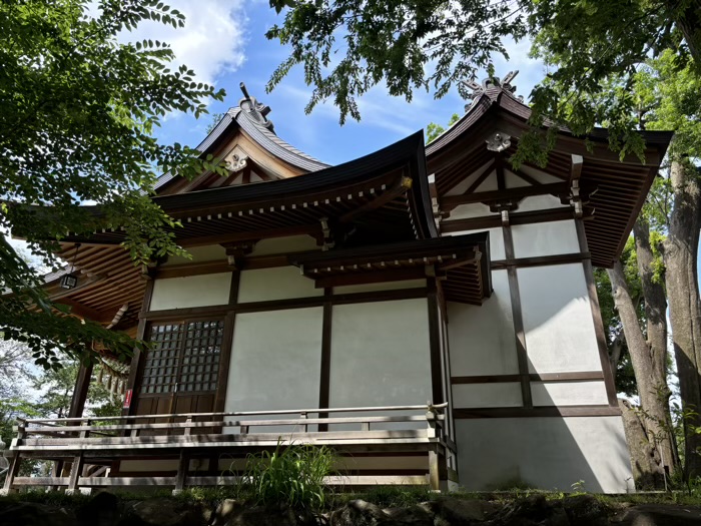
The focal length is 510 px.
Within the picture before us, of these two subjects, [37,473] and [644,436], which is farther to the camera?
[37,473]

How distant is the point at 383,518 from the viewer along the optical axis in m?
5.01

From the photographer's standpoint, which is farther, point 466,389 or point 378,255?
point 466,389

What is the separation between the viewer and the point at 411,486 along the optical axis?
6.07 m

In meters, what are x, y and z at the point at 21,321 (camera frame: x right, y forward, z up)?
(-2.87, 4.46, -0.51)

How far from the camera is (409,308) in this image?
807cm

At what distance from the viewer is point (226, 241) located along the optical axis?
934 centimetres

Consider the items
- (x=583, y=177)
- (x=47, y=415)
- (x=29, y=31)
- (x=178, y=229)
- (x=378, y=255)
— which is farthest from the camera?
(x=47, y=415)

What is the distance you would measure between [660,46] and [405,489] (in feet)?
17.9

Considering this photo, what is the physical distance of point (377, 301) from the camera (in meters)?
8.27

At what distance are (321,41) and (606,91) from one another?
1204 centimetres

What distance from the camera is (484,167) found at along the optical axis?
472 inches

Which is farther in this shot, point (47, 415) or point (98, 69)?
point (47, 415)

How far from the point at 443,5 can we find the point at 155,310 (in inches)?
278

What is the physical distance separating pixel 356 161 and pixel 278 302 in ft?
9.37

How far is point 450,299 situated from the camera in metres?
10.6

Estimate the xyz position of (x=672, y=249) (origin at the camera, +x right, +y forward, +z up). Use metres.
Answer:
(8.12, 12.90, 0.33)

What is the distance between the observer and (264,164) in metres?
9.76

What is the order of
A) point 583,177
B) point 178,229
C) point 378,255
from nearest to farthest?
point 378,255, point 178,229, point 583,177

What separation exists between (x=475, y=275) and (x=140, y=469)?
21.2ft

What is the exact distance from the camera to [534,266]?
425 inches

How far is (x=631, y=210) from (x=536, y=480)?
6274 mm

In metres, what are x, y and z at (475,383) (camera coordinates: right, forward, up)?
(2.47, 10.14, -2.38)
